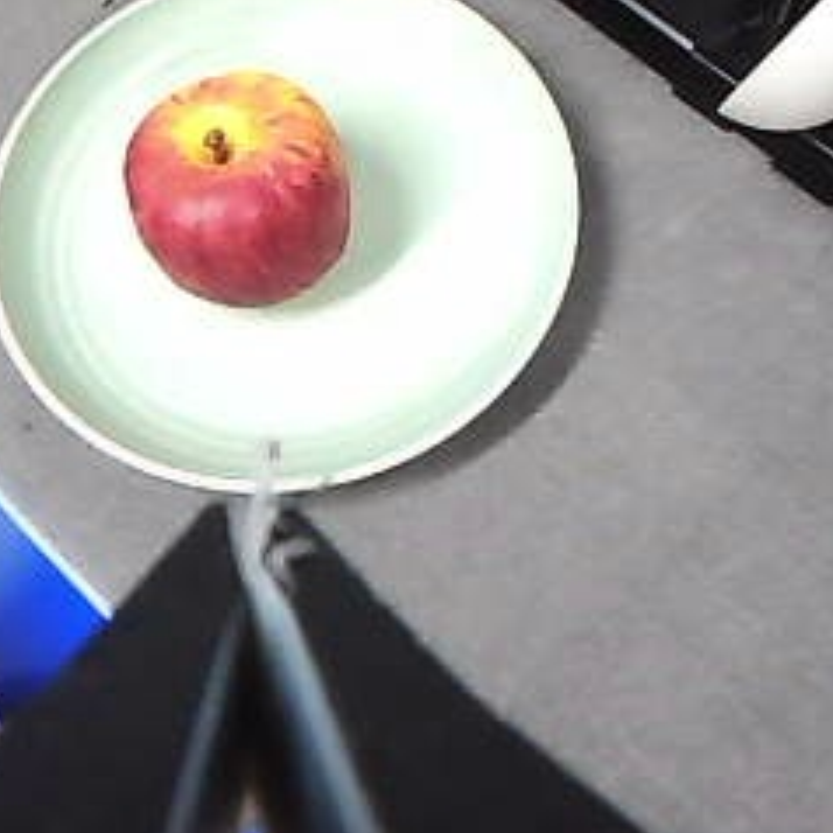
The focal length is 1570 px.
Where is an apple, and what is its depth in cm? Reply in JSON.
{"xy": [236, 187], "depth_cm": 47.7}
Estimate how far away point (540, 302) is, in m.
0.504
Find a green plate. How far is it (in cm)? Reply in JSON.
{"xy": [456, 264], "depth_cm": 52.7}
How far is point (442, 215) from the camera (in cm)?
53.6
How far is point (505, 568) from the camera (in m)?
0.486
